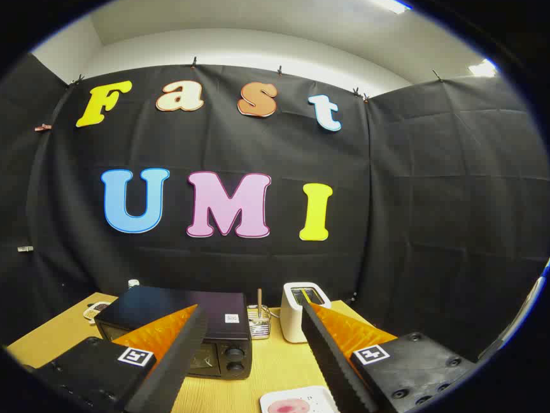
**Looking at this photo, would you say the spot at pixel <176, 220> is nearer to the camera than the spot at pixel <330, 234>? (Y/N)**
Y

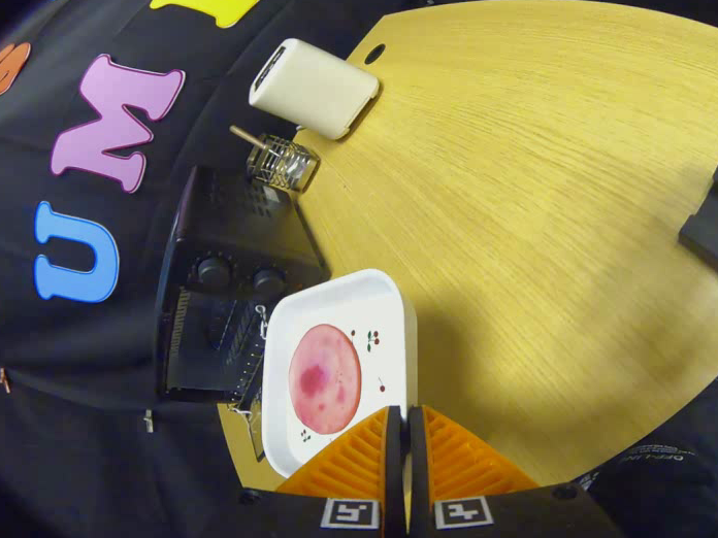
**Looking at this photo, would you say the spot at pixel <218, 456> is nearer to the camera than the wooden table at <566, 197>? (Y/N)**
N

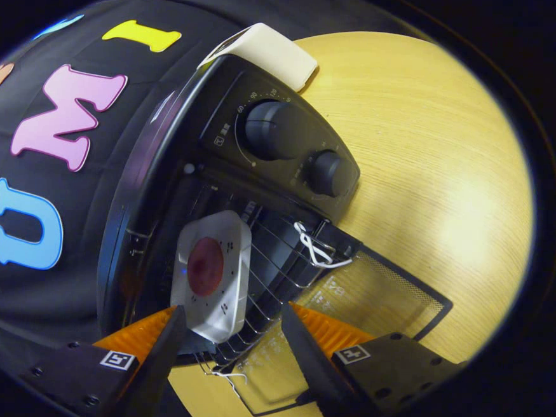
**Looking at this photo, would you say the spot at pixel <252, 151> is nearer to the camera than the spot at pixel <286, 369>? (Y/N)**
Y

